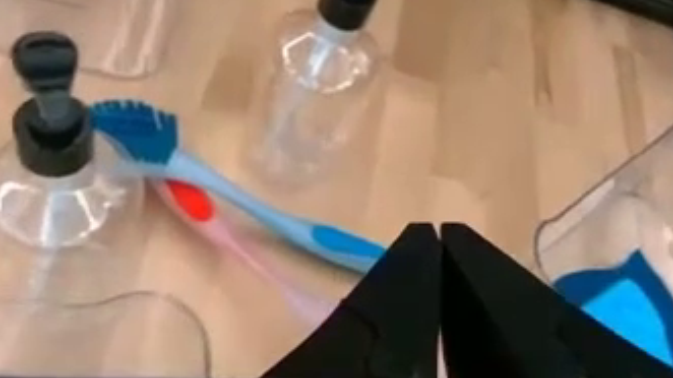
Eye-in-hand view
Which is at a greater distance from the camera, pixel (x=283, y=7) or pixel (x=301, y=263)?
=> pixel (x=283, y=7)
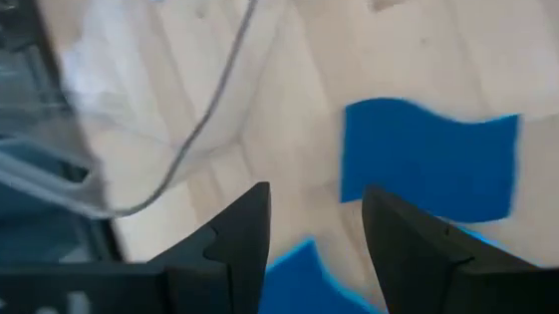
Which is at a greater distance from the camera, pixel (x=140, y=164) or pixel (x=436, y=101)?
=> pixel (x=140, y=164)
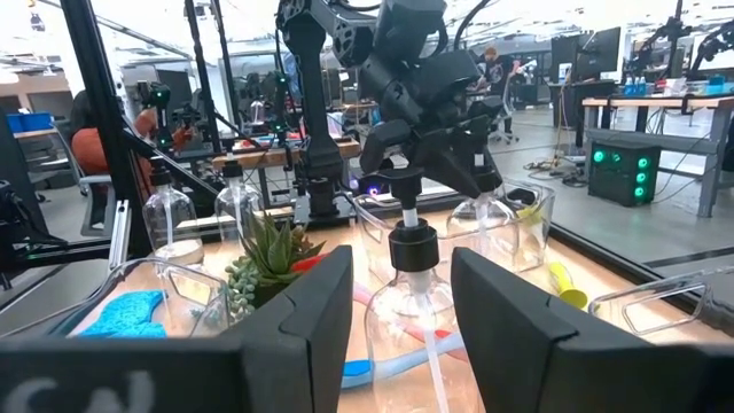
Which is at a greater distance from the camera, pixel (x=700, y=149) or pixel (x=672, y=387)?
=> pixel (x=700, y=149)
